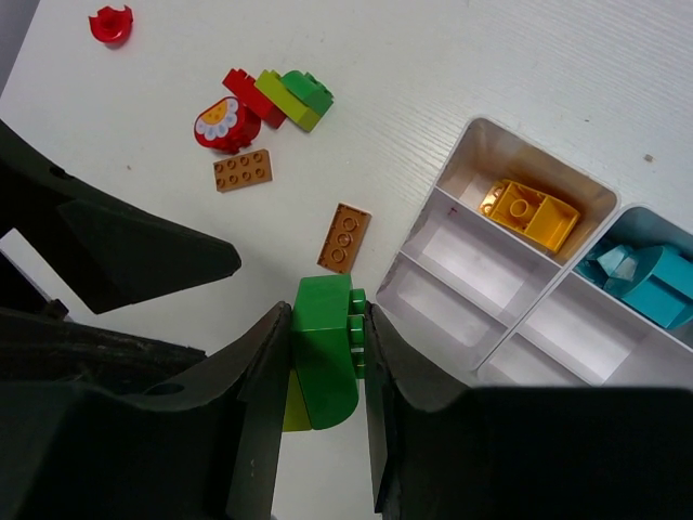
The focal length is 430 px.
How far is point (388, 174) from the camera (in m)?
0.402
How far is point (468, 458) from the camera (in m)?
0.033
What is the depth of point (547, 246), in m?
0.292
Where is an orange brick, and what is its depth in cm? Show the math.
Location: (350, 222)
Opposite edges: (328, 234), (360, 245)
Size in the image = √((360 − 328)² + (245 − 234)²) = 34 px
True size ≈ 3.4 cm
Depth = focal length × true size ÷ size in the image = 430 × 3.4 ÷ 34 = 43.0 cm
